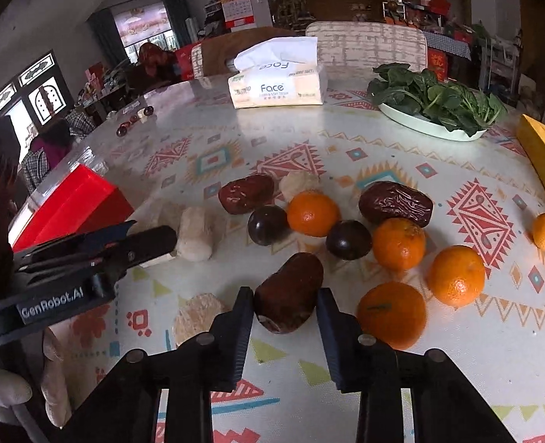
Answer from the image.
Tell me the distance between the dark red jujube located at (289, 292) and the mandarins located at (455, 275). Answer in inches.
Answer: ~3.4 inches
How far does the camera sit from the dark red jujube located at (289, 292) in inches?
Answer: ~4.3 inches
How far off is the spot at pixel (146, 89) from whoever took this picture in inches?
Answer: ~107.2 inches
